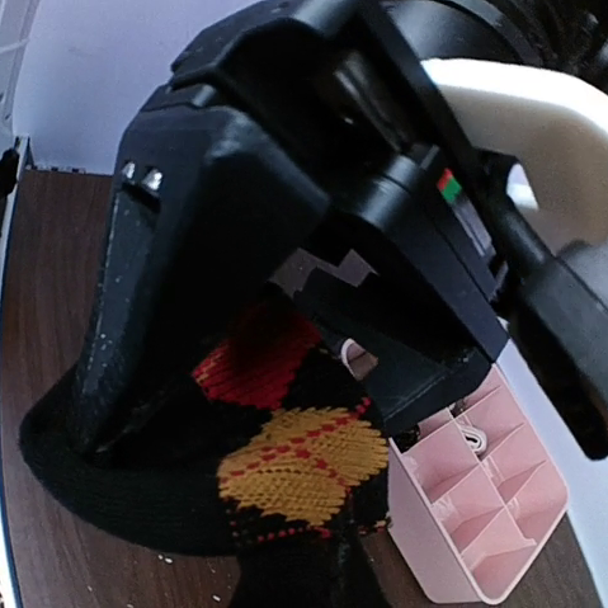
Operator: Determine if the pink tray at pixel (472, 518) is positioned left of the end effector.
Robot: no
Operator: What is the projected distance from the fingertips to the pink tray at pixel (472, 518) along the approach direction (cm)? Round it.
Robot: 23 cm
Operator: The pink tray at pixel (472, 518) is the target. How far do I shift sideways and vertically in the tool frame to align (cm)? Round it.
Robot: 19 cm right, 31 cm down
